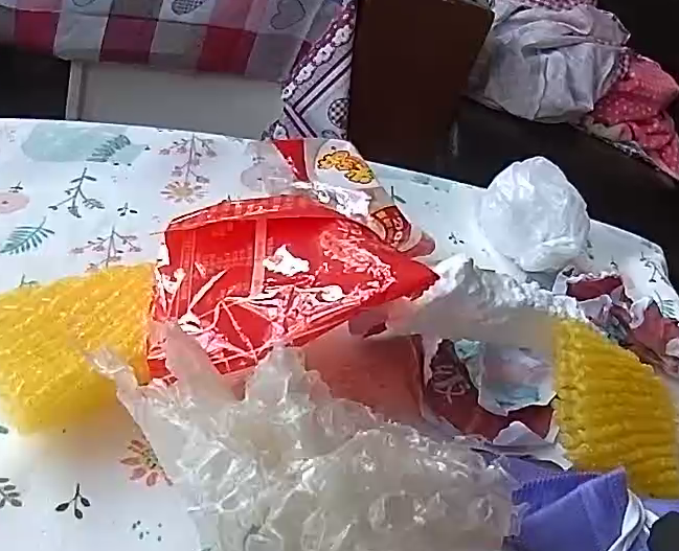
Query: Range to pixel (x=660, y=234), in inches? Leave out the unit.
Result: 43.0
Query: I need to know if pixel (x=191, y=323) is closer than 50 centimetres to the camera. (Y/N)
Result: Y.
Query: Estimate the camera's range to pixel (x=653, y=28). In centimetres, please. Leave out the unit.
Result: 139.4
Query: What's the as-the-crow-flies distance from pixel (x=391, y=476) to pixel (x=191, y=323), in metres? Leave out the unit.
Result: 0.093
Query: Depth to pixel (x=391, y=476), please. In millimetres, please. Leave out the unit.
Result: 123
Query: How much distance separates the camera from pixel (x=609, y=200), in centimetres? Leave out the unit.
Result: 106.3
